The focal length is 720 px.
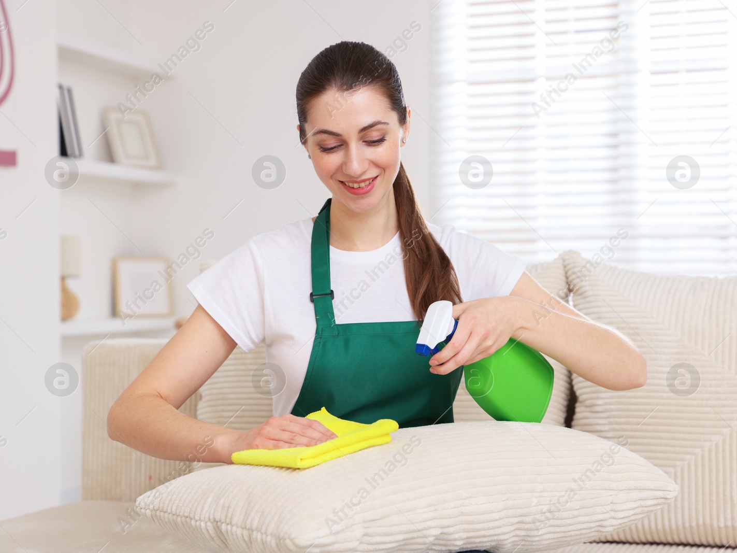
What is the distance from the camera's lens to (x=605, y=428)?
1.31 meters

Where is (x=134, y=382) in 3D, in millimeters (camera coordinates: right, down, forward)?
(-365, 165, 1118)

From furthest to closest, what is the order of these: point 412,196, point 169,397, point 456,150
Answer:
point 456,150, point 412,196, point 169,397

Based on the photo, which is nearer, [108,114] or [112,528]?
[112,528]

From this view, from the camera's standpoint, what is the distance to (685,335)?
129 centimetres

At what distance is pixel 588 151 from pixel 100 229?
7.25ft

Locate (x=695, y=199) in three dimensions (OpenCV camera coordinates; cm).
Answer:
(132, -31, 287)

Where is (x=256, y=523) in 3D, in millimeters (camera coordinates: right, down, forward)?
(-120, 264, 769)

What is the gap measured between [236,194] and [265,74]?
568 millimetres

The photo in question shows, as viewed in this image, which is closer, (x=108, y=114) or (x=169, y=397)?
(x=169, y=397)

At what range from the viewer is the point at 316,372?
1.18m

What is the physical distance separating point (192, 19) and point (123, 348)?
7.76 feet

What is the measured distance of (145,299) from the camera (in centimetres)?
341

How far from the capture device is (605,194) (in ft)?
9.82

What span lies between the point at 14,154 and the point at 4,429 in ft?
3.00

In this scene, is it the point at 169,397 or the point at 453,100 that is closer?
the point at 169,397

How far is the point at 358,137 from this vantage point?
1.17m

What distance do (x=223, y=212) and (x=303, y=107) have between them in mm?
2217

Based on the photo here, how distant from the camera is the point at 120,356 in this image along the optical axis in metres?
1.51

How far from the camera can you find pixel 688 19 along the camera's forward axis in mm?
2887

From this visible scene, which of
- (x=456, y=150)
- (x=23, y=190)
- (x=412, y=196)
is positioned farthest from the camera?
(x=456, y=150)

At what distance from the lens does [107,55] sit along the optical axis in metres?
3.12

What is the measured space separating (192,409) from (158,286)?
2.07 metres
